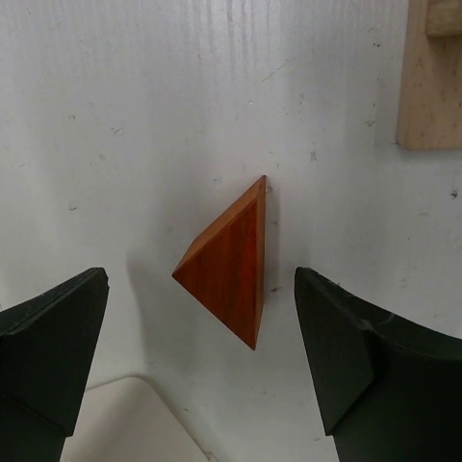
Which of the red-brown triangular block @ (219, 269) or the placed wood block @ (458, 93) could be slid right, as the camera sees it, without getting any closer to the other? The placed wood block
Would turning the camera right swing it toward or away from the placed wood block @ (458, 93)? Toward
